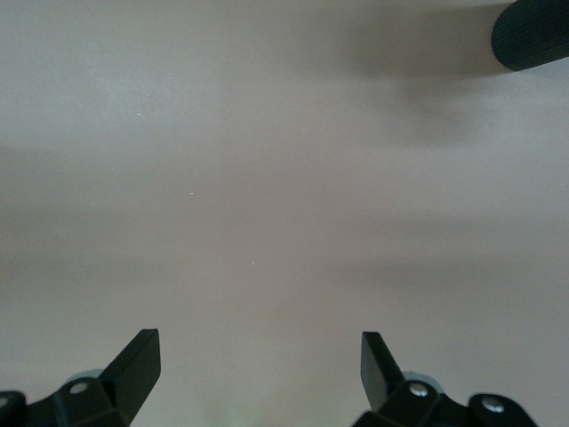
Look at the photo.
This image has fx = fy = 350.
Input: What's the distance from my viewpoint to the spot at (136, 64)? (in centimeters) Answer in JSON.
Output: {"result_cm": 51.6}
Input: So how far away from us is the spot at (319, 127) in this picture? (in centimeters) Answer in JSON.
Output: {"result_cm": 53.6}
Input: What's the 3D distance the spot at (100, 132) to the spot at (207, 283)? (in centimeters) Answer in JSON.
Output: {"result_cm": 29.9}
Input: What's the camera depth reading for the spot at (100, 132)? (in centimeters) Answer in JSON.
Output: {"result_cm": 53.8}
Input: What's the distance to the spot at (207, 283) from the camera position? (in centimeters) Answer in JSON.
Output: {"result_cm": 59.4}
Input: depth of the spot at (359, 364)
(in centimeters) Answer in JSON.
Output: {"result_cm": 62.8}
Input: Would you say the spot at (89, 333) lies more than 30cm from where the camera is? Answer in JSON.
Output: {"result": true}
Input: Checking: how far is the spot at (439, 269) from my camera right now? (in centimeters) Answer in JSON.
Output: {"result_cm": 58.7}
